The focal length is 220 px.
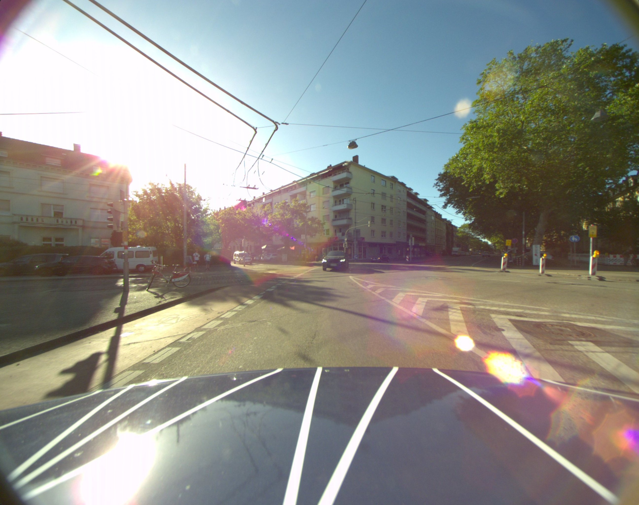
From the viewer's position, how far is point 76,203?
103 feet

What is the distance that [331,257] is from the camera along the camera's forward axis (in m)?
19.0

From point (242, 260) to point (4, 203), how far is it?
29.1 metres

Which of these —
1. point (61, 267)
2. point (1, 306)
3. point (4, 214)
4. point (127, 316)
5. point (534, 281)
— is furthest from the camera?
point (4, 214)

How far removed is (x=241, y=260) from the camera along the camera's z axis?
104ft

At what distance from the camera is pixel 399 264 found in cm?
1809

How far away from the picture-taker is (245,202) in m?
15.5

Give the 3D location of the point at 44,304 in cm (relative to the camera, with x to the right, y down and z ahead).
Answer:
(-808, 146, 657)

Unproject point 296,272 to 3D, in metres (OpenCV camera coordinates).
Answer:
(-1.99, 1.41, 18.46)

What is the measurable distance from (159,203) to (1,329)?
23247 mm

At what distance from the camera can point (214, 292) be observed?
891cm

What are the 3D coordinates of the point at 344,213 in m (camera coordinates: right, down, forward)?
(4.07, -7.31, 39.29)

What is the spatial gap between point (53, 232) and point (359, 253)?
4453 cm

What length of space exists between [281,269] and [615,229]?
35.7m

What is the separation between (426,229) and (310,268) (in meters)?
60.6

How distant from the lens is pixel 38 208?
29184 mm

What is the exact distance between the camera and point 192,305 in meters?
7.03

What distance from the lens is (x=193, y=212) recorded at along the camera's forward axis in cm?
2742

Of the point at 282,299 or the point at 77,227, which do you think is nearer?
the point at 282,299

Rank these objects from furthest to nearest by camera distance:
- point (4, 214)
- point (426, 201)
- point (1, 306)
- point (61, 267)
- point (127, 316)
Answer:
point (426, 201) → point (4, 214) → point (61, 267) → point (1, 306) → point (127, 316)

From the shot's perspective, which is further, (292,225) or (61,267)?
(292,225)

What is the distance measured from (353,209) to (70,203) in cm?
4148

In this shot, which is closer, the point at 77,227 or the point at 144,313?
the point at 144,313
